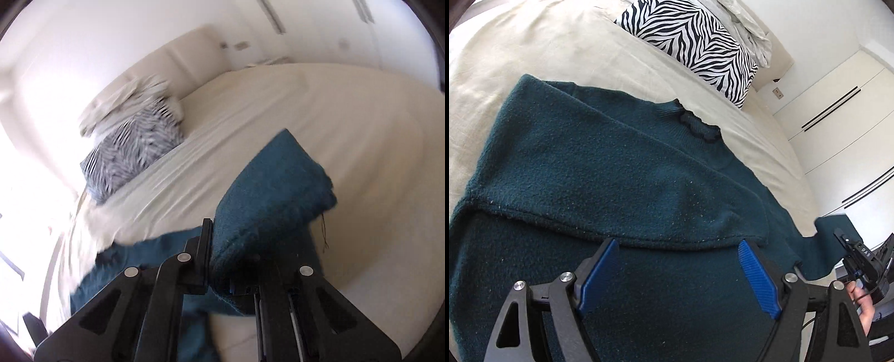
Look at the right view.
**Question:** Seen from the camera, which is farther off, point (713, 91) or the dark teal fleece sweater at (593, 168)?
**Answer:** Point (713, 91)

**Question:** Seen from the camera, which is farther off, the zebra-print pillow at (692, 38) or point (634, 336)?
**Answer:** The zebra-print pillow at (692, 38)

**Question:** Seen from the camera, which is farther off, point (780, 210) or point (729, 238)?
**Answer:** Point (780, 210)

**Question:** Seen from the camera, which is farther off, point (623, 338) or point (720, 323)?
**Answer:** Point (720, 323)

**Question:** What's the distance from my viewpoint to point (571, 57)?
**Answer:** Approximately 21.4 centimetres

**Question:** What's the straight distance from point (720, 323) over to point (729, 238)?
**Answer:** Approximately 10.4 centimetres

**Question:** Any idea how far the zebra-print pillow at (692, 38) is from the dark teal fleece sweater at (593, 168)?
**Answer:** Approximately 64.9 centimetres

